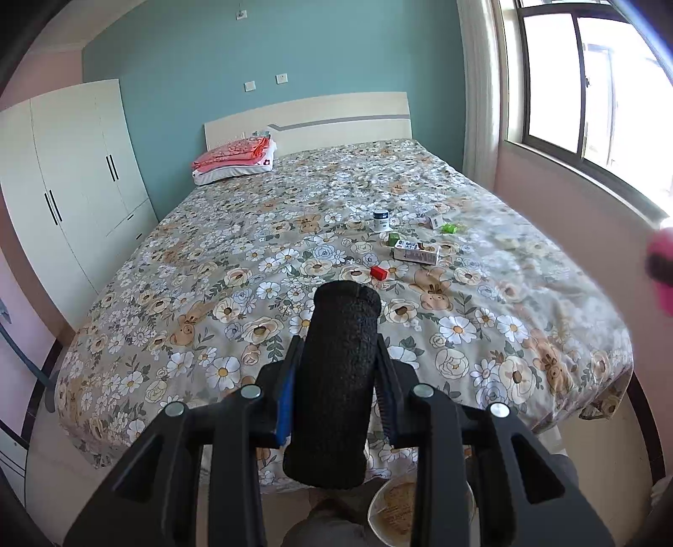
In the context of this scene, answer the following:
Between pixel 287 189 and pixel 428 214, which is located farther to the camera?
pixel 287 189

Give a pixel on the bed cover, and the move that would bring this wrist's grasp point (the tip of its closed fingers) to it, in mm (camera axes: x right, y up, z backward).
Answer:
(235, 269), offset (-313, 66, -600)

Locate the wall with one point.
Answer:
[337, 54]

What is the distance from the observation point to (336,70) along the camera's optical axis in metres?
1.612

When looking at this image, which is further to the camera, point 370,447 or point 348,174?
point 348,174

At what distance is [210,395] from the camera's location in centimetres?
41.3

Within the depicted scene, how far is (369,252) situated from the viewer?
0.725 meters

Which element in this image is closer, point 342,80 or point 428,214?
point 428,214

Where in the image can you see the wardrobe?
(75, 176)

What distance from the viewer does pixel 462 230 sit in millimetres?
771

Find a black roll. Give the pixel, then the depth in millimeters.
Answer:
[337,378], 89 millimeters

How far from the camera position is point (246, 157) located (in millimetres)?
1593

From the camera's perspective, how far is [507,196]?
161.9 cm

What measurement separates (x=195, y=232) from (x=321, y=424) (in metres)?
1.204

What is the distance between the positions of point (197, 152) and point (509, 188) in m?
2.688

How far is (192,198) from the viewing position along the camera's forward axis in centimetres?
151.2

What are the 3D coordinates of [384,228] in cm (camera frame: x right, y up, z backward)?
(14.0, 16.1, -79.1)

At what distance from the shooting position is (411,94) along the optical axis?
1.743 meters

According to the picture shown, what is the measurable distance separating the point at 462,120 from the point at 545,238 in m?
1.839

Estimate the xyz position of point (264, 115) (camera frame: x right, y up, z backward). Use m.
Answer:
(-0.623, 1.365, -1.770)

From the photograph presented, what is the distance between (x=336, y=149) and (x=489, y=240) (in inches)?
60.25
